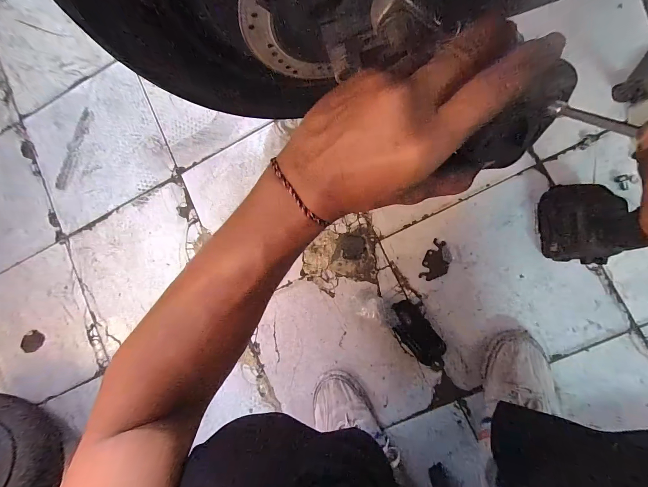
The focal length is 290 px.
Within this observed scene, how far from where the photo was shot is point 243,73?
0.394m

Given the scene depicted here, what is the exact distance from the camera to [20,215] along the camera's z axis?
755 mm

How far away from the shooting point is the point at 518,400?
423mm

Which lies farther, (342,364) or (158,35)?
(342,364)

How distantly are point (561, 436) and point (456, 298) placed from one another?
8.76 inches

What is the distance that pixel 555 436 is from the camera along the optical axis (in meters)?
0.319

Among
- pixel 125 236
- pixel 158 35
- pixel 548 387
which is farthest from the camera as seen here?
pixel 125 236

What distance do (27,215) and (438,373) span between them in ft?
3.546

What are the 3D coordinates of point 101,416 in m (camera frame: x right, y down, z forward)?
(-0.159, 0.124, 0.206)

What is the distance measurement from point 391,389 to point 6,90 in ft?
3.490

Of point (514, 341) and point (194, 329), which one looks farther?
point (514, 341)

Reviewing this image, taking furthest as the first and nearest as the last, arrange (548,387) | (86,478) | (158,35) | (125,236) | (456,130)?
(125,236), (548,387), (158,35), (86,478), (456,130)

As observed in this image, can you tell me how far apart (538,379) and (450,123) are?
483mm

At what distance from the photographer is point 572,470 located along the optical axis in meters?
0.294

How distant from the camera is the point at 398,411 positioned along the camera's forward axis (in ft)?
1.665

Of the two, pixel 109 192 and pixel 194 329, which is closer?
pixel 194 329

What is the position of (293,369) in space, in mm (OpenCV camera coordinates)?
(-57, 235, 536)

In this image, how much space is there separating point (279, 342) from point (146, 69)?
0.460m

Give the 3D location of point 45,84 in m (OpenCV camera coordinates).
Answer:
(-0.627, -0.356, 0.646)

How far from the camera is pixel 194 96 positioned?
0.388 metres

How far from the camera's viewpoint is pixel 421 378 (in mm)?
505

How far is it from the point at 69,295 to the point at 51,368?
0.176 metres

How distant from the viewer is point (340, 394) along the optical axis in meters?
0.488
